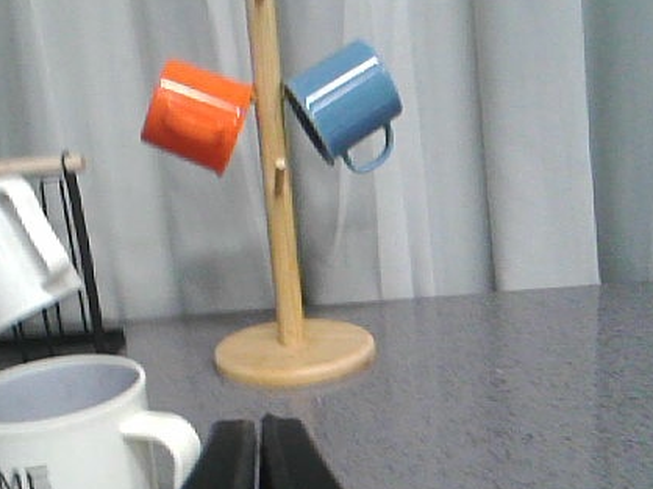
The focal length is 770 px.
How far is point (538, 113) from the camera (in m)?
0.69
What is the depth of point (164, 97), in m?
0.56
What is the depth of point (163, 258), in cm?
80.9
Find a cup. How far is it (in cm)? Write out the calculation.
Position in the image: (344, 100)
Edges: (310, 136), (395, 86)
Span in the image = sqrt((395 - 310)^2 + (136 - 86)^2) = 99 px
Real span: about 7.1 cm
Distance = focal length * real span / span in the image = 770 * 7.1 / 99 = 55.2 cm
